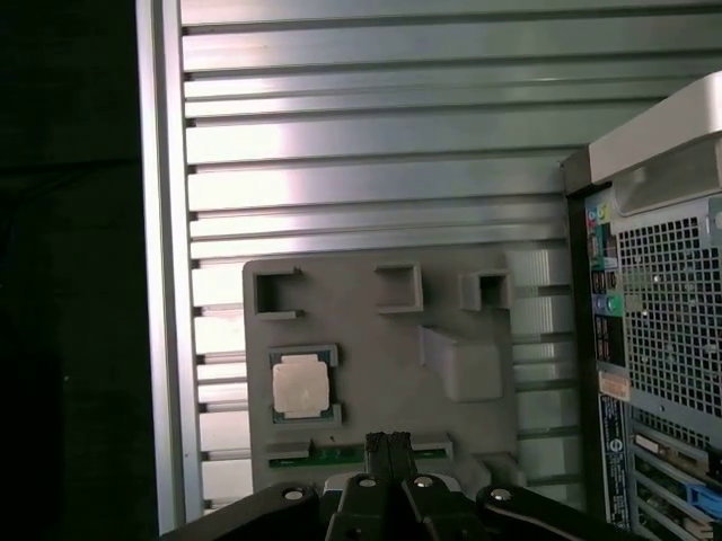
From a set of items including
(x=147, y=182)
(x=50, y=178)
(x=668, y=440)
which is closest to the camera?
(x=668, y=440)

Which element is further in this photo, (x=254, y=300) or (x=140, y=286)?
(x=140, y=286)

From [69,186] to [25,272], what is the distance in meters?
0.257

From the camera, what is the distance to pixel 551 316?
0.372m

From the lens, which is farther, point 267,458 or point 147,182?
point 147,182

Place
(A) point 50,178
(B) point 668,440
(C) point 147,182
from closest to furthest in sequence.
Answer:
1. (B) point 668,440
2. (C) point 147,182
3. (A) point 50,178

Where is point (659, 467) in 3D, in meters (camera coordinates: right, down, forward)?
(0.210, 0.134, 0.310)

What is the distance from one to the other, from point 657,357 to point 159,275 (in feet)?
1.210

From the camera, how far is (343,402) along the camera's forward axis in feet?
1.183

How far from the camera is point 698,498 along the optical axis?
25.5cm

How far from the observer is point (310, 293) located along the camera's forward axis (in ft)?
1.193

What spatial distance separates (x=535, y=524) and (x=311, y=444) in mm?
281

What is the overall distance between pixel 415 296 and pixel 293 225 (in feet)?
0.393

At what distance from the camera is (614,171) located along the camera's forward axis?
293mm

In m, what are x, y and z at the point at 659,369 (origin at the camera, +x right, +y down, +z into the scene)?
(0.190, 0.059, 0.281)

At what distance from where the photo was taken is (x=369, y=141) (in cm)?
37.3

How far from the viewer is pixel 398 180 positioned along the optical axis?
0.373 meters

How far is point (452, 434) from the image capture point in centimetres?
36.3

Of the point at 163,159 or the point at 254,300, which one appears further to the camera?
the point at 163,159

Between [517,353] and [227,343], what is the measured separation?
0.787ft

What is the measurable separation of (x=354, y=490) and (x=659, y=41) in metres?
0.450

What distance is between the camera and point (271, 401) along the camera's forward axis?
1.173 feet

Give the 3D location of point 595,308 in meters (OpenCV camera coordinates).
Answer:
(0.187, 0.025, 0.353)
